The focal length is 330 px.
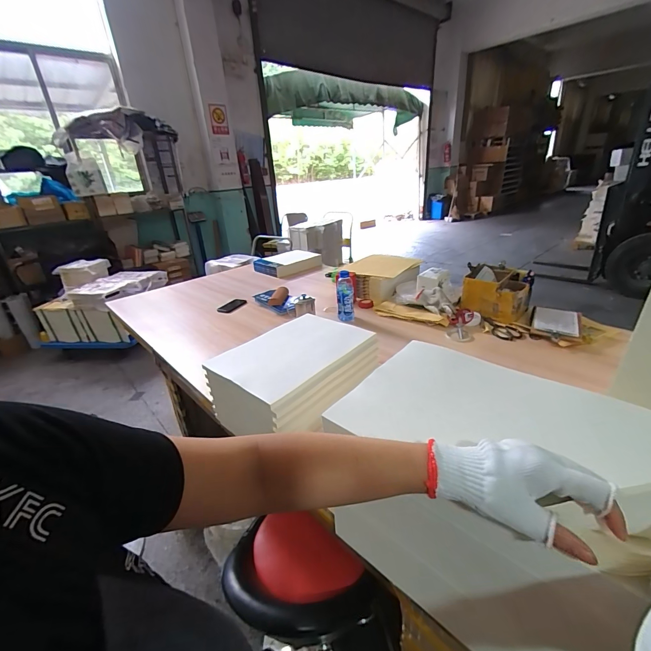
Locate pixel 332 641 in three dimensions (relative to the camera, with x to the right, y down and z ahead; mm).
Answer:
(21, 955, 1002)

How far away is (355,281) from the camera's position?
154.1cm

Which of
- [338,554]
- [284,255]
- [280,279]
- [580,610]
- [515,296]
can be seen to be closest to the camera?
[580,610]

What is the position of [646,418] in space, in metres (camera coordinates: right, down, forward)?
(0.402, 0.116, 0.415)

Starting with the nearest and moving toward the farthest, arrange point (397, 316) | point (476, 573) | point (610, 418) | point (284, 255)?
point (476, 573), point (610, 418), point (397, 316), point (284, 255)

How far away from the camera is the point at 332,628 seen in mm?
645

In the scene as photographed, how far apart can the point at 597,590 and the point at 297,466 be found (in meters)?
0.278

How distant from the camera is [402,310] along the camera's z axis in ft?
4.548

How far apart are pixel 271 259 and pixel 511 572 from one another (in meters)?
2.034

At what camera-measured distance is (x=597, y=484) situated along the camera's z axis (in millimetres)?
273

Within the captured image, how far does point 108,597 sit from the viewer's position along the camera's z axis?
203mm

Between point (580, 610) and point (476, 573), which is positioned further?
point (476, 573)

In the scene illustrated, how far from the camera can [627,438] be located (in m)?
0.408

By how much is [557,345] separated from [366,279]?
2.497 ft

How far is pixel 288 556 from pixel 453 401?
2.057 feet

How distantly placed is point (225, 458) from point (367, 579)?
628mm

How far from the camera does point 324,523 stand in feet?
2.827

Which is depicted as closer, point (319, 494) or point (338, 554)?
point (319, 494)

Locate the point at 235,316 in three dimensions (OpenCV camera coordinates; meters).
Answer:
(-0.410, -0.039, 1.508)

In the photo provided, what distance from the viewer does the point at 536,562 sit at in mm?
313

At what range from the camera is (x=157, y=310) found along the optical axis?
5.210 feet

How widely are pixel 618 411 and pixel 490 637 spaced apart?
1.056 feet

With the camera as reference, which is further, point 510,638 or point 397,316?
point 397,316
